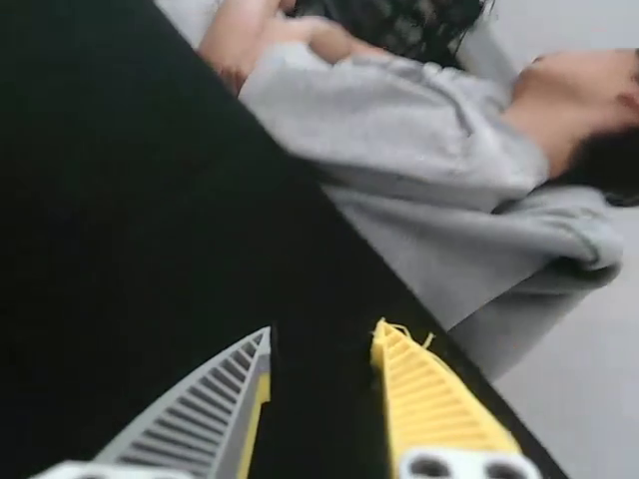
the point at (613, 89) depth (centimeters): 51.9
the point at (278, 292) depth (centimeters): 32.4
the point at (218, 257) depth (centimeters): 30.1
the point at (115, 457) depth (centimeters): 7.3
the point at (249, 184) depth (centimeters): 35.3
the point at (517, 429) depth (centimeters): 47.2
